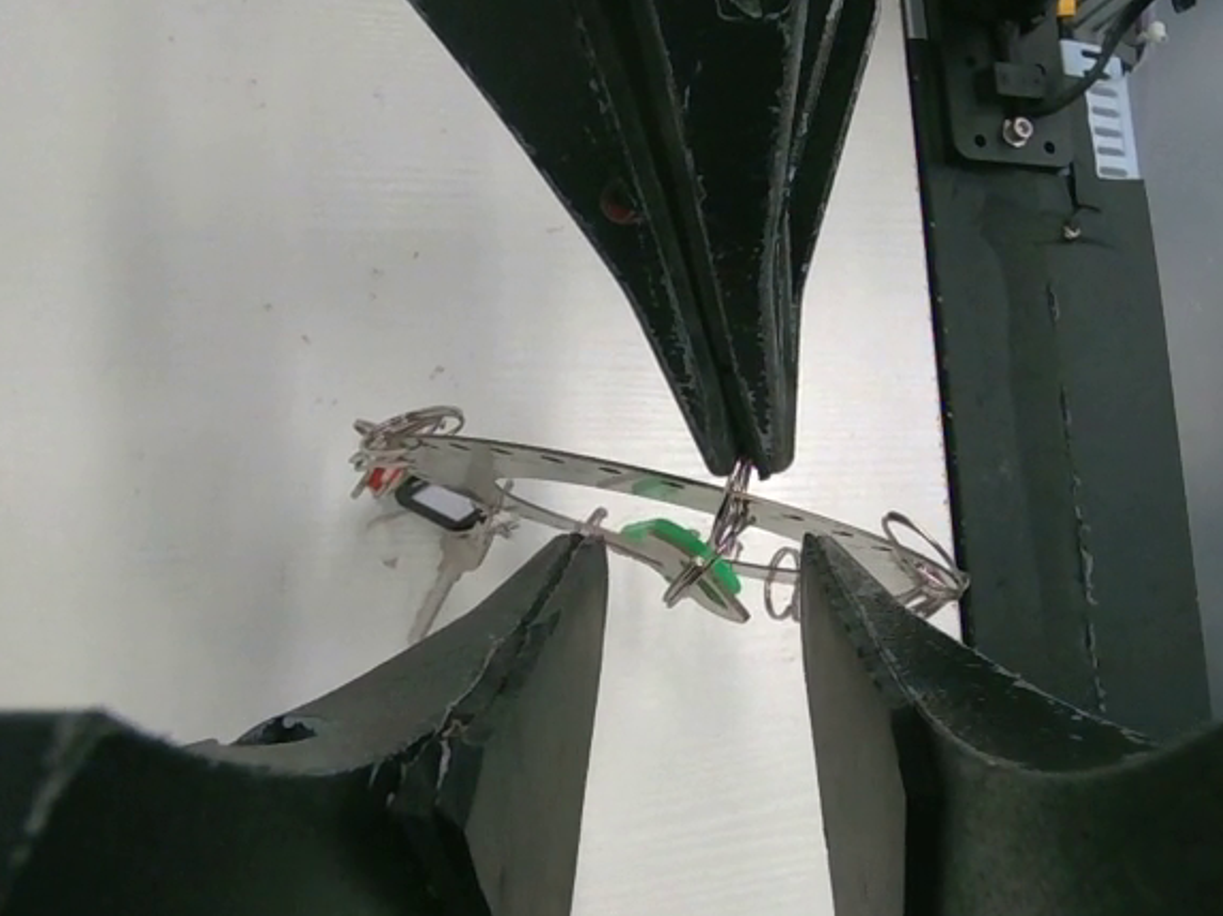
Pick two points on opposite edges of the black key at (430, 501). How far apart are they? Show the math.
Actual size ≈ 2.9 cm
Edges: (399, 489), (476, 520)
Apparent size = √((476 - 399)² + (520 - 489)²) = 83 px
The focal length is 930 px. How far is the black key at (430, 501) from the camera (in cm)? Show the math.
Distance = focal length · actual size / apparent size = 930 · 2.9 / 83 = 32.5 cm
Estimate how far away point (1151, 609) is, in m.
0.434
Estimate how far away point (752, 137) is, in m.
0.107
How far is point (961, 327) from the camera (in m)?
0.422
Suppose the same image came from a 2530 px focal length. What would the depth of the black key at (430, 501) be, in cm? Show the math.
Distance = focal length · actual size / apparent size = 2530 · 2.9 / 83 = 88.4 cm
